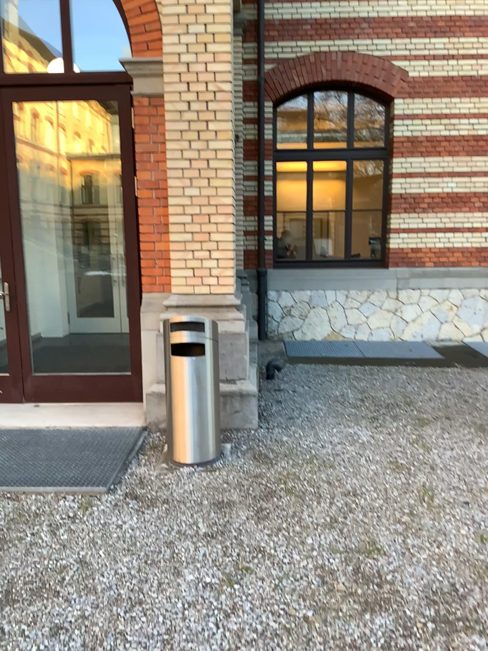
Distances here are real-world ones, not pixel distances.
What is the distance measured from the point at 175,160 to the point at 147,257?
2.90 feet

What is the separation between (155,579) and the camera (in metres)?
2.45

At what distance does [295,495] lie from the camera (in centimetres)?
326

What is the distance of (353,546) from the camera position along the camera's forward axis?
9.00 feet

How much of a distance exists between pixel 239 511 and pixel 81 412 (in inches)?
87.4

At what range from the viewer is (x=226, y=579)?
2451 mm

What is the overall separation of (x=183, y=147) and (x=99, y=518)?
2.75m

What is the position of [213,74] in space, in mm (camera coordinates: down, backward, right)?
(-1871, -4117, -225)

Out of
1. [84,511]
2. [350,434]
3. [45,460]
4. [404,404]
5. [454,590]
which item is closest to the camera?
[454,590]

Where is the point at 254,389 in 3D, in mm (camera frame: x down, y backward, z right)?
(586, -4461, 93)

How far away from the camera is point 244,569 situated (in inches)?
99.7

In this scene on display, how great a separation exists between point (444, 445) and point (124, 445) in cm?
241

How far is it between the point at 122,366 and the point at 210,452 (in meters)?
1.58

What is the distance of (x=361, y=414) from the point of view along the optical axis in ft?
15.5

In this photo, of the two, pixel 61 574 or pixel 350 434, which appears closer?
pixel 61 574

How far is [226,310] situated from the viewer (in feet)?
14.2

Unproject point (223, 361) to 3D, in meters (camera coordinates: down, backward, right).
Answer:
(0.34, -4.30, -0.15)

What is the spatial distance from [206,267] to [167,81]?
145 centimetres

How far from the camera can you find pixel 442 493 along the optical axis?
10.9 ft

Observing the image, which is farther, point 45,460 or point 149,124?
point 149,124

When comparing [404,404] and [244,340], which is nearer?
[244,340]

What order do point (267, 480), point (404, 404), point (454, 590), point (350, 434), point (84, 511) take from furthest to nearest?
point (404, 404) → point (350, 434) → point (267, 480) → point (84, 511) → point (454, 590)

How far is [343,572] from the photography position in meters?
2.54
